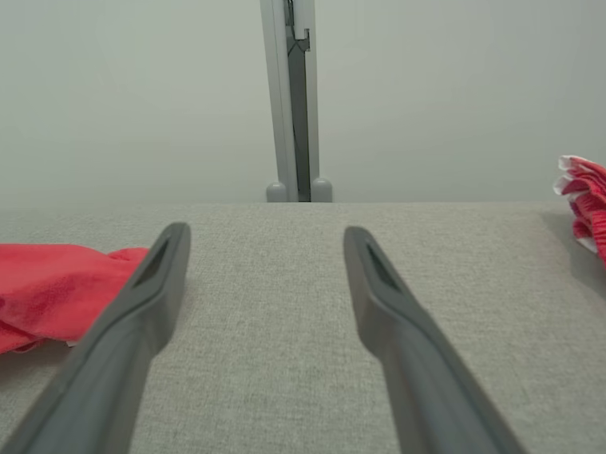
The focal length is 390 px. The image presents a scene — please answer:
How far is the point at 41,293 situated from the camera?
7.62 inches

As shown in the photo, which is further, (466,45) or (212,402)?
(466,45)

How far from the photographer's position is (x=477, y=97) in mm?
640

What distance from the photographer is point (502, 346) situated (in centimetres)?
22.3

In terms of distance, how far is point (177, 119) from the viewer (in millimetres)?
678

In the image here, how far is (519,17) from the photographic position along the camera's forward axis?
0.58 metres

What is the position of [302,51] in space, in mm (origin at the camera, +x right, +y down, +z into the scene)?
(-3, -286, 628)

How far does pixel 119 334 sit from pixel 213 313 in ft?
0.62

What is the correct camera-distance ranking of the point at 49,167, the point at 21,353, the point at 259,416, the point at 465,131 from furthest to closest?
1. the point at 49,167
2. the point at 465,131
3. the point at 21,353
4. the point at 259,416

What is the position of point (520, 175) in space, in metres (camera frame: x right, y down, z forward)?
(0.374, -0.091, 0.701)

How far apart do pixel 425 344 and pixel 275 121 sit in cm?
64.3

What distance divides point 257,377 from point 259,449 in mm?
38

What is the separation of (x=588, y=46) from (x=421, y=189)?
0.32 m

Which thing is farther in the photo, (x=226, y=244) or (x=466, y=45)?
(x=466, y=45)

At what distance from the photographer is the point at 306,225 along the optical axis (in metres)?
0.36

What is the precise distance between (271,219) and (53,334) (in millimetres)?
218

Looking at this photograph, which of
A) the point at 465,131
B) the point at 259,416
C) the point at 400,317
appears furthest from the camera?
the point at 465,131

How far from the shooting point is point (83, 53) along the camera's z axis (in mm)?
623

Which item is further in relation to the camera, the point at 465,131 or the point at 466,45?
the point at 465,131

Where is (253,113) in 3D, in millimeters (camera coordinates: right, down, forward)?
(-87, -197, 668)

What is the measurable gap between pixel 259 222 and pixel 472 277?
0.19 m

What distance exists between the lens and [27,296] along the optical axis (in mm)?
192

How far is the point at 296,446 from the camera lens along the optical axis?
17.8cm
